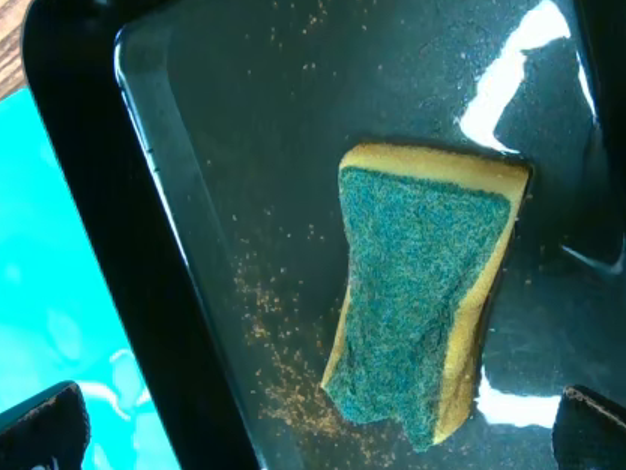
**Pixel [502, 416] vs pixel [536, 6], which is nearer the lens?**
pixel [536, 6]

**What depth does the camera see pixel [162, 311] at in millimeters?**
207

**How far back from the lens is pixel [326, 403] in millimeters?**
210

**I need to know which is nearer the camera, pixel [340, 296] or pixel [203, 356].**
pixel [340, 296]

**Work out how far pixel [502, 416] is from pixel [367, 128]. Answer in millimeters.**
114

**distance pixel [326, 403] and pixel [340, 296]
Answer in millimeters.**
52

**Can you measure pixel [536, 6] to pixel [162, 311] in millimeters?**
175

